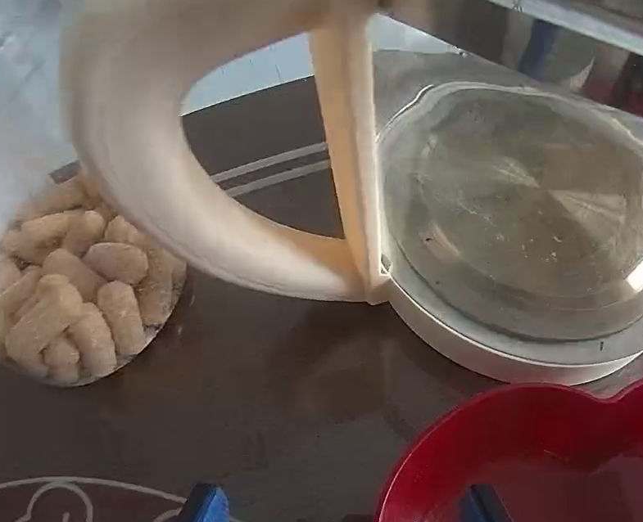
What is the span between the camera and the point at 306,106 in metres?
0.272

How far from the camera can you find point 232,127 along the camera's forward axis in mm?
271

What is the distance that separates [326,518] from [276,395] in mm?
50

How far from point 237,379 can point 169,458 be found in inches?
1.63

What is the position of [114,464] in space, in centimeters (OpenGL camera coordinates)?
(-8.5, -7.9, -18.0)

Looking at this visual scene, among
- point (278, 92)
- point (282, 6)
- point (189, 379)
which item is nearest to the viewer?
point (282, 6)

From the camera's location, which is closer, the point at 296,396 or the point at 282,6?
the point at 282,6

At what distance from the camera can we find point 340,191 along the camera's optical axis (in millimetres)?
156

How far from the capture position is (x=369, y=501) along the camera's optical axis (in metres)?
0.161

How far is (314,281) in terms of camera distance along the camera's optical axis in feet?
0.562

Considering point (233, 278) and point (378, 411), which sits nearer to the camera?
point (233, 278)

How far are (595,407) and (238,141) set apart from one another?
0.693 ft

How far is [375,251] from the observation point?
0.538 ft

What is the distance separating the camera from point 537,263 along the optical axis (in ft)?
0.543

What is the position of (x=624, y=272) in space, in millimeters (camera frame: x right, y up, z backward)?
(109, 0, -159)

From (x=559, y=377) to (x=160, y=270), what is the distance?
0.160 meters

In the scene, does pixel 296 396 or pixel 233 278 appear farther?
pixel 296 396

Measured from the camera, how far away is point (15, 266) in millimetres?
202

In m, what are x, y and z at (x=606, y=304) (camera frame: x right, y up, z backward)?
(0.100, -0.011, -0.157)

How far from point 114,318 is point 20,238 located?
0.074 m

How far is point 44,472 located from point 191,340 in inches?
3.53

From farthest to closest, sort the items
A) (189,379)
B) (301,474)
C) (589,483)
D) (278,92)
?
1. (278,92)
2. (189,379)
3. (301,474)
4. (589,483)

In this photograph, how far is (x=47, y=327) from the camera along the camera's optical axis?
0.167 meters
